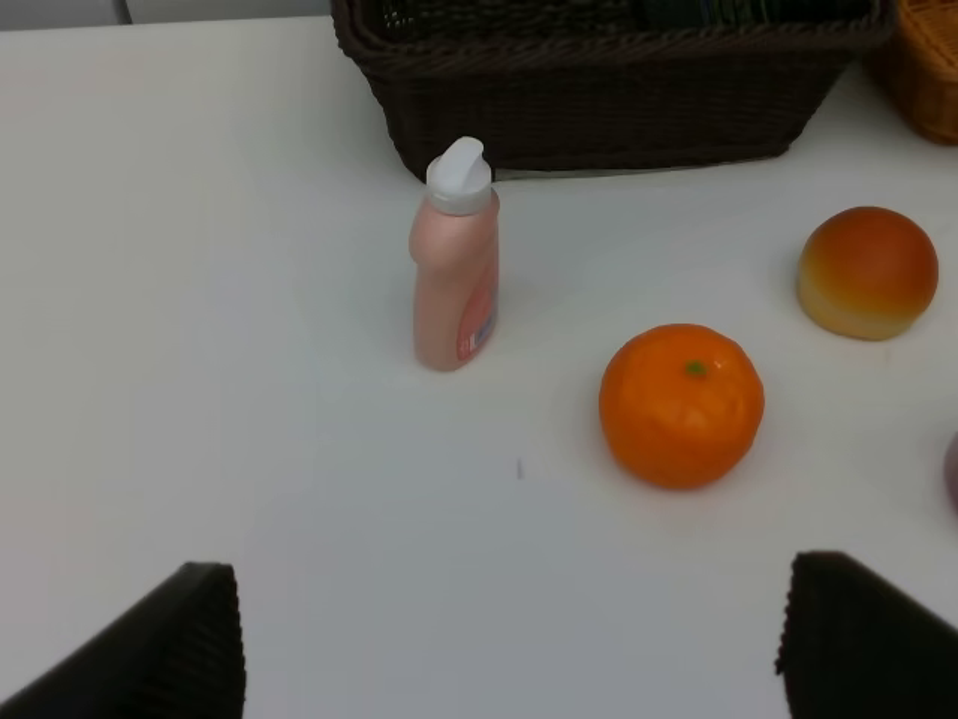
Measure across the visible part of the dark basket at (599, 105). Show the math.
Physical size ≈ 24.8 cm
Edges: (371, 89), (830, 89)
Size in pixels = 830 - 371 = 459 px
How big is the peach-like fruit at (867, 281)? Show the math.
Physical size ≈ 6.7 cm
Edges: (867, 207), (867, 340)
Size in pixels = 340 - 207 = 133 px
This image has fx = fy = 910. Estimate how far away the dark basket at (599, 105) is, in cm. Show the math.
Depth = focal length × physical size / size in pixels = 910 × 24.8 / 459 = 49.2 cm
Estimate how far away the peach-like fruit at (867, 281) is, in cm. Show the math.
Depth = focal length × physical size / size in pixels = 910 × 6.7 / 133 = 45.8 cm
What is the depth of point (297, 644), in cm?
36.9
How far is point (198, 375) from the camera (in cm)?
44.7
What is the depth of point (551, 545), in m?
0.398
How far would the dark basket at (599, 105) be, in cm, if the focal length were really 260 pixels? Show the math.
Depth = focal length × physical size / size in pixels = 260 × 24.8 / 459 = 14.0 cm
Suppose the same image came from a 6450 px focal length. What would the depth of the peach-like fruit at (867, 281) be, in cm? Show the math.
Depth = focal length × physical size / size in pixels = 6450 × 6.7 / 133 = 324.9 cm
